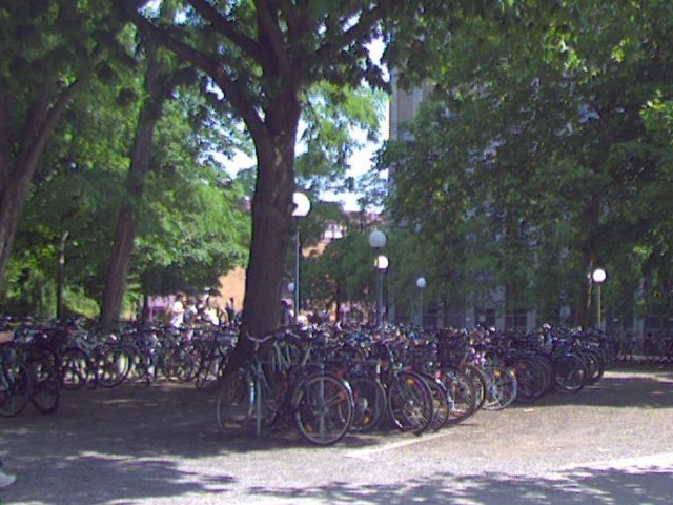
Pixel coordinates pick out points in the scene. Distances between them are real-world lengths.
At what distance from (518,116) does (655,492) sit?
91.5 feet

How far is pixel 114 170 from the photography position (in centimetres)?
3553

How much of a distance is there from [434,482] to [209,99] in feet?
28.0

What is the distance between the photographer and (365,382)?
12182 mm

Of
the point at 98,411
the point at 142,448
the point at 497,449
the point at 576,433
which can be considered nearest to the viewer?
the point at 142,448

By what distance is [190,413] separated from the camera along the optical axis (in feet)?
42.9

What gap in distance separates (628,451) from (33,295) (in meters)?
33.9

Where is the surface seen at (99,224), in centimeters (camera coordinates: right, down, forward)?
(-817, -91, 3629)

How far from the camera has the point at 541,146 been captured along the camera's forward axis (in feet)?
132

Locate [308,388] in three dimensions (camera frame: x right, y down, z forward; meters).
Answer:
(-0.33, 1.57, 12.35)

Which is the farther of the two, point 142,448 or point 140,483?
point 142,448

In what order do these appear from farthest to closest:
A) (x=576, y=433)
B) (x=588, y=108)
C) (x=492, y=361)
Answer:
(x=588, y=108), (x=492, y=361), (x=576, y=433)

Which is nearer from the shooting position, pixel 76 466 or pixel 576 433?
pixel 76 466

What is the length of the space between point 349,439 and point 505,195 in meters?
24.7

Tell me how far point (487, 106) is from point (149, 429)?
24.5m

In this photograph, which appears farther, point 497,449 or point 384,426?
point 384,426

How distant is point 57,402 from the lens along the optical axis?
43.3ft

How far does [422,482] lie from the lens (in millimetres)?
8197

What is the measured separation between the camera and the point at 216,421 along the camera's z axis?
12058 mm

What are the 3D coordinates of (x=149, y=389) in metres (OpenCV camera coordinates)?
(-2.96, 2.11, 16.56)

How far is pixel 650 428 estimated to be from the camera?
12.4m

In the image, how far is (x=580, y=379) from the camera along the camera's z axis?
2126 centimetres

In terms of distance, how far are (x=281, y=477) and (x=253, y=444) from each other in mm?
2007
